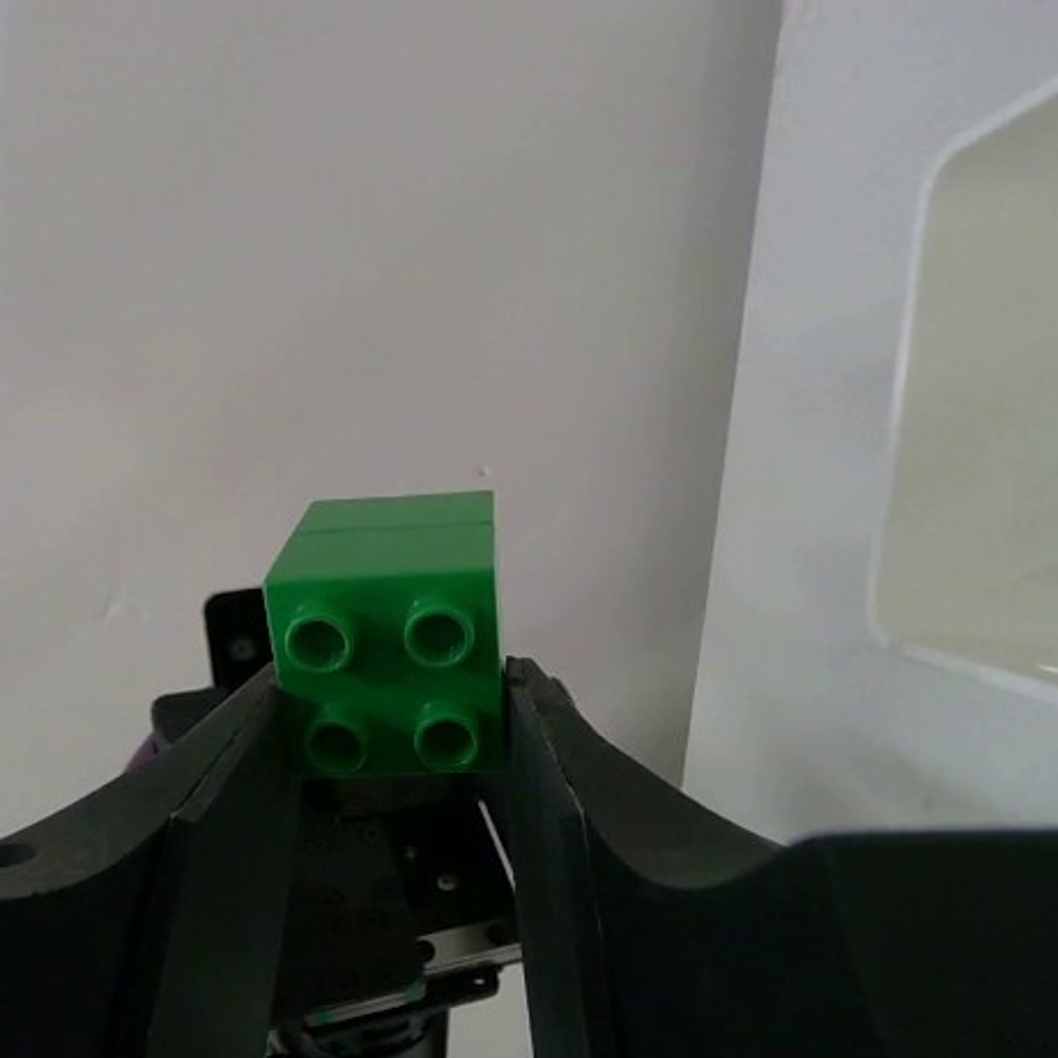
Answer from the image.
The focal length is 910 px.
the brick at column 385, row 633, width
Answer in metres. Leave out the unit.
0.031
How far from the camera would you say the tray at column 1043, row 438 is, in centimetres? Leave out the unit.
25.8
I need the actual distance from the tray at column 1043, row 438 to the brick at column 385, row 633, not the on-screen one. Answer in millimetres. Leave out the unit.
231
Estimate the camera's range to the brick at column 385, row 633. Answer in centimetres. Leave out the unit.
12.1
